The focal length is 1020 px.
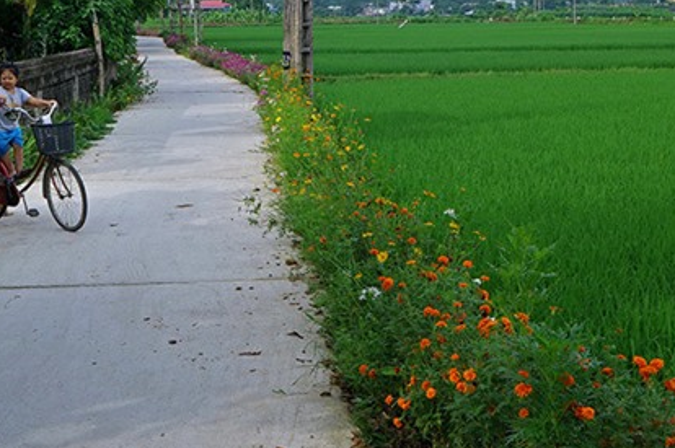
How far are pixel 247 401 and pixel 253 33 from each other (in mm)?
63007

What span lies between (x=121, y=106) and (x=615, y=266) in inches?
564

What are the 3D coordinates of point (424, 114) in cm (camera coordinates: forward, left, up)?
(1502, -130, 162)

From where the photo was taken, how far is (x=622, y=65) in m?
29.2

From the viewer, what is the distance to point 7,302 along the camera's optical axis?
5.90 metres

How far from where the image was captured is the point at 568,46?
39.7 m

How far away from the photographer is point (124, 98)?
61.5 feet

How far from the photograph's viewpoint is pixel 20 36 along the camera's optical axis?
16.4m

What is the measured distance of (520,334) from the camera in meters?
3.47

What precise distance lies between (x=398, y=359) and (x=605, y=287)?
4.55 feet

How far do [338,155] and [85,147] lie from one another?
550 cm

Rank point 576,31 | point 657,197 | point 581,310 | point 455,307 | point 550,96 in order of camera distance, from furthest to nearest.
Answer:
point 576,31 → point 550,96 → point 657,197 → point 581,310 → point 455,307

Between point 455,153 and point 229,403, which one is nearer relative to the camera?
point 229,403

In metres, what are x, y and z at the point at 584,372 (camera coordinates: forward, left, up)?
(3.01, -0.74, -0.44)

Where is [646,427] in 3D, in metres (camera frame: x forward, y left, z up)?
(2.74, -0.84, -0.55)

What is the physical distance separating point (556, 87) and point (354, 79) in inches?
276

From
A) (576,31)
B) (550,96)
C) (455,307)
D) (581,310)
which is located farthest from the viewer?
(576,31)

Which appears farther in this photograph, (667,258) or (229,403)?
(667,258)

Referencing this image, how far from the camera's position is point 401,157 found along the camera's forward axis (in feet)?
32.2

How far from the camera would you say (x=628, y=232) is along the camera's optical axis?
20.6 ft

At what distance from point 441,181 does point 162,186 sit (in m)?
3.02

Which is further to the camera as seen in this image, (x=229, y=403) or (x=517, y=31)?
(x=517, y=31)

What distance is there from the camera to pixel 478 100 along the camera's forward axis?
17548 millimetres
